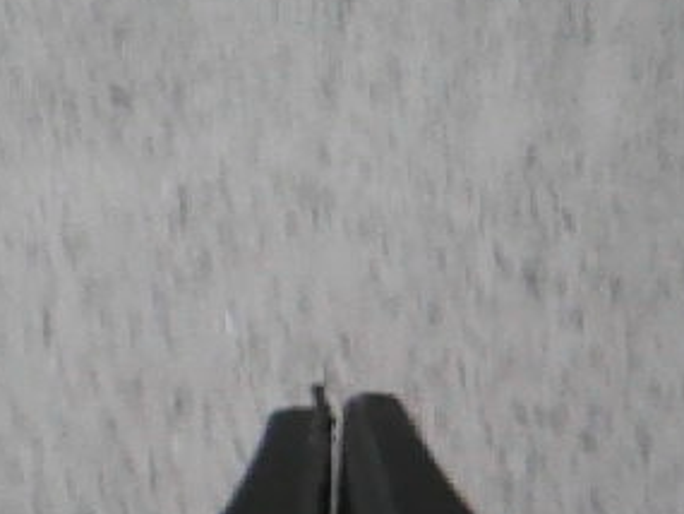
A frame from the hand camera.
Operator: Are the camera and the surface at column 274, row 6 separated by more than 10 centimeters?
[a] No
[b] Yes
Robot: b
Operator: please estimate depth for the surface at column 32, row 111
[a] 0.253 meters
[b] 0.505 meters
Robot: a
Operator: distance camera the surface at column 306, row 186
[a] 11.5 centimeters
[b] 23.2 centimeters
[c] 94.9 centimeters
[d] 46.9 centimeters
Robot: b
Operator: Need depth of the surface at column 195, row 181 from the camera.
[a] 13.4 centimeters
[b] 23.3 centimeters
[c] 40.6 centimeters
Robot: b
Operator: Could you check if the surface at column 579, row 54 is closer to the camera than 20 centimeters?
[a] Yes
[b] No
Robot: b
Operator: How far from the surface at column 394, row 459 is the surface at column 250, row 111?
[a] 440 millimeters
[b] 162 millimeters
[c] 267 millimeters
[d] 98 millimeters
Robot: b
